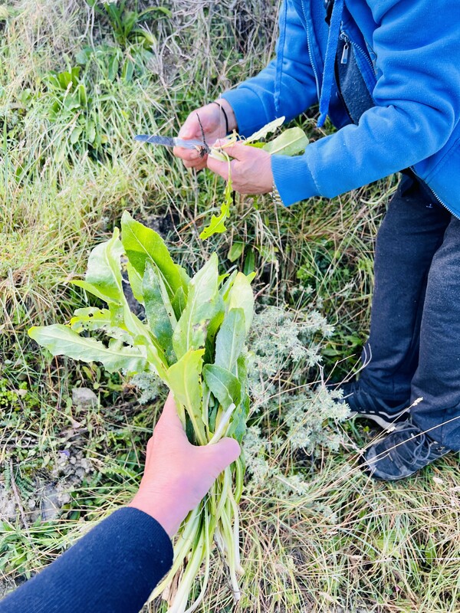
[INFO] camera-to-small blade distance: 6 ft.
